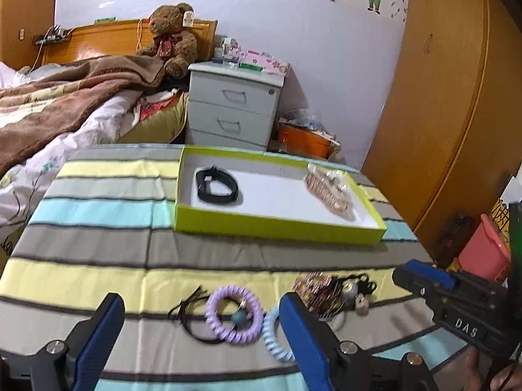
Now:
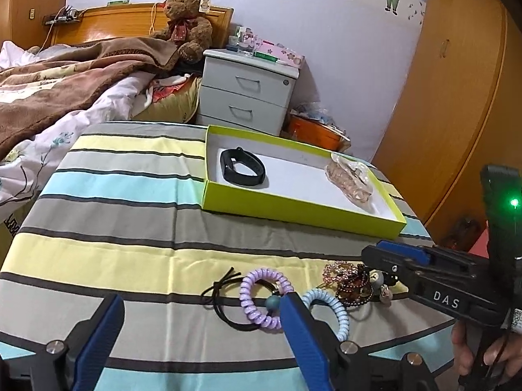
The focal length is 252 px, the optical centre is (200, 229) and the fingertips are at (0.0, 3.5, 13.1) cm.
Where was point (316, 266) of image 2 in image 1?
[286, 280]
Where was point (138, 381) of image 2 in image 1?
[112, 389]
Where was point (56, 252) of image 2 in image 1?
[43, 276]
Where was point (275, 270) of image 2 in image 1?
[242, 287]
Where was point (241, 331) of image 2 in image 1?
[206, 345]
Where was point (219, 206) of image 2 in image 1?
[191, 227]
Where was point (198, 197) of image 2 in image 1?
[171, 219]
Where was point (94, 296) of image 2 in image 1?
[77, 315]
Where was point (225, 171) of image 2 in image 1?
[198, 192]
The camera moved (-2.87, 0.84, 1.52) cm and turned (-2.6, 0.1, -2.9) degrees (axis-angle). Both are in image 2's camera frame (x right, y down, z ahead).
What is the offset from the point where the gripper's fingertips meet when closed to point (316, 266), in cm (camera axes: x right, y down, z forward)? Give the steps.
Same point in image 1: (286, 280)
Lens distortion: too large to triangulate
Depth ≈ 22.4 cm
Right of the camera ≈ 11.2 cm
Down from the camera ≈ 3.6 cm
From the fingertips = (right, down, depth) - fingertips = (11.2, 3.6, 22.4) - (0.0, 3.5, 13.1) = (11.2, 0.1, 9.3) cm
Between the fingers? no
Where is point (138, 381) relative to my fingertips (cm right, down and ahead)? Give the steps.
Same point in image 1: (112, 389)
Lens distortion: too large to triangulate
Depth ≈ 13.3 cm
Right of the camera ≈ -3.9 cm
Down from the camera ≈ 9.5 cm
From the fingertips = (right, down, depth) - fingertips = (-3.9, 9.5, 13.3) - (0.0, 3.5, 13.1) = (-3.9, 6.0, 0.2) cm
Between the fingers? no
